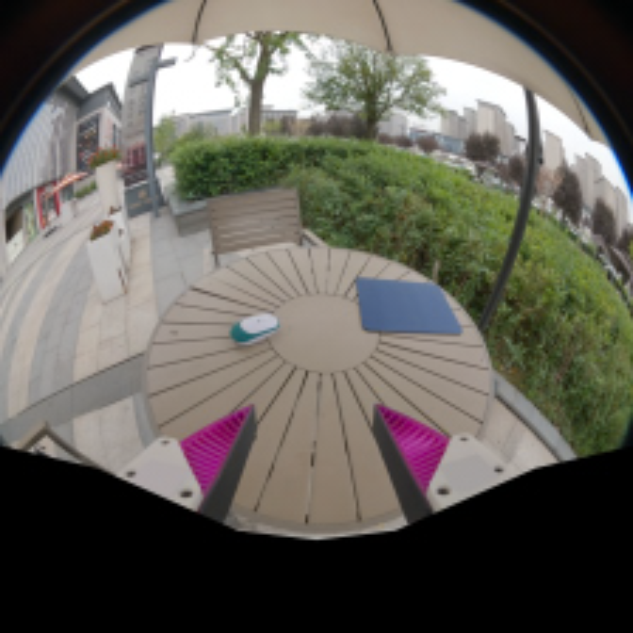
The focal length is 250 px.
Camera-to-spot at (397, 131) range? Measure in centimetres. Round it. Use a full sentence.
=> Seen from the camera, the spot at (397, 131) lies at a depth of 450 centimetres.
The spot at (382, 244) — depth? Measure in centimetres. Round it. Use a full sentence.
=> The range from the camera to the spot at (382, 244) is 206 centimetres.
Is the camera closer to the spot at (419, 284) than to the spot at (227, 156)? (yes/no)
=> yes
